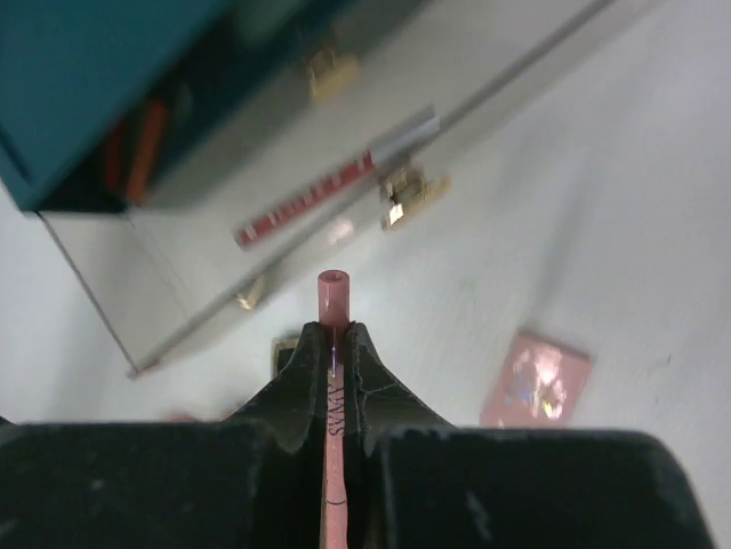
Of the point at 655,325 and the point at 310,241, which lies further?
the point at 310,241

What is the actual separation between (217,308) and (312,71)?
0.200 m

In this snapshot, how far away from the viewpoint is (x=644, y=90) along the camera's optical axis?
0.316 m

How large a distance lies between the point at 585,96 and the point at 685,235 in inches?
4.26

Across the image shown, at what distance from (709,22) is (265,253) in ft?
1.070

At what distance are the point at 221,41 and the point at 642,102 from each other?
0.260 meters

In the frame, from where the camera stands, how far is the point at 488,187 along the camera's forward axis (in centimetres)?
34.4

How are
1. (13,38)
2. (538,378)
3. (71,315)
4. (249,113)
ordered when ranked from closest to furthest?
(13,38), (538,378), (249,113), (71,315)

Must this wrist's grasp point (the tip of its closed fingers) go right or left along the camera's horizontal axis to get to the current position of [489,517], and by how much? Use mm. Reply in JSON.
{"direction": "right", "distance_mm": 16}

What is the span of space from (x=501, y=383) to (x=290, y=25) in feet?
0.889

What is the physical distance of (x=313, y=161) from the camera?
0.370m

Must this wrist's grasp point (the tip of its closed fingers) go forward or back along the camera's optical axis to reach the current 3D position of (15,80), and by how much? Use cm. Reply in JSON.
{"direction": "forward", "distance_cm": 8.7}

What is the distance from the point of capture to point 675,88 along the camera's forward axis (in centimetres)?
31.2

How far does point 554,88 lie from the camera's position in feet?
1.075

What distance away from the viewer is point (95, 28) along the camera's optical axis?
0.221 m

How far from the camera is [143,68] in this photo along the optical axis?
0.218 m

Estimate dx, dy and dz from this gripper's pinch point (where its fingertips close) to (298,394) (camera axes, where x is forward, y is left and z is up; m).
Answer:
(-0.060, 0.003, -0.004)

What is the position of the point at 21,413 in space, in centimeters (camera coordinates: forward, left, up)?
(46.6, 33.9, -13.7)

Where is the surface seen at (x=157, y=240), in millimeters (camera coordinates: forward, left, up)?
(409, 176, 29)

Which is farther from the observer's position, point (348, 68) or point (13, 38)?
point (348, 68)

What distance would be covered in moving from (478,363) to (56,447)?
34.6 centimetres

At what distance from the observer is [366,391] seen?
0.091 m

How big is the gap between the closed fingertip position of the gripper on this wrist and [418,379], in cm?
23.4

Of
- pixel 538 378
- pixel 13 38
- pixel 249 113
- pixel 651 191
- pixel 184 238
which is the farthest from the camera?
pixel 184 238

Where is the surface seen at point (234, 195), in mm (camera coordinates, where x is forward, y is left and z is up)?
(387, 104, 63)

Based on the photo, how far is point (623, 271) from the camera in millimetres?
330
